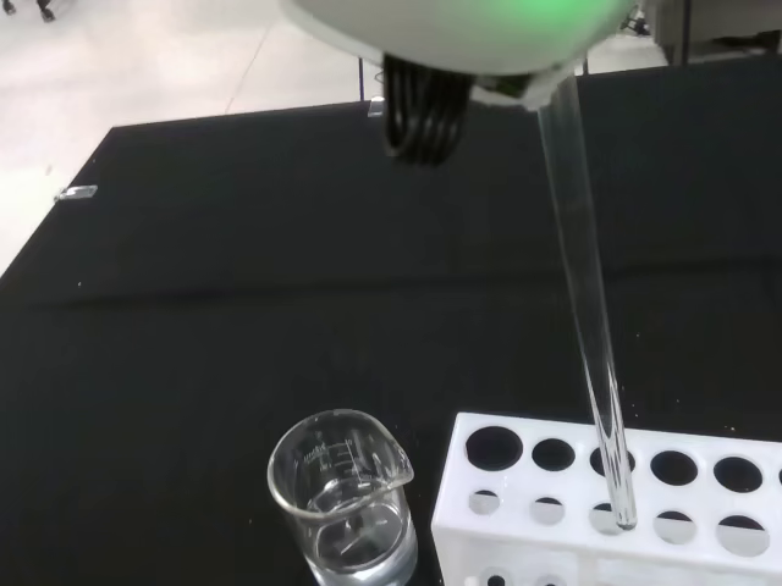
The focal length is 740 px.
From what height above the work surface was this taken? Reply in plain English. The lens's height over the work surface is 0.410 m.
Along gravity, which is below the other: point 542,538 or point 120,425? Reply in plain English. The one that's lower is point 120,425.
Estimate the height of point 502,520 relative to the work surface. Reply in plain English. Point 502,520 is 0.087 m above the work surface.
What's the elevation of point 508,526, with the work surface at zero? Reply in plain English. Measured up from the work surface, point 508,526 is at 0.087 m.
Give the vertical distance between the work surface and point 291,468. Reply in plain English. Point 291,468 is 0.078 m above the work surface.
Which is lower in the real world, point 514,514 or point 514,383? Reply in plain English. The one that's lower is point 514,383.
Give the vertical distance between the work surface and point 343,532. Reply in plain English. Relative to the work surface, the height of point 343,532 is 0.079 m.
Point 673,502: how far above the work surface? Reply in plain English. Measured up from the work surface, point 673,502 is at 0.095 m.
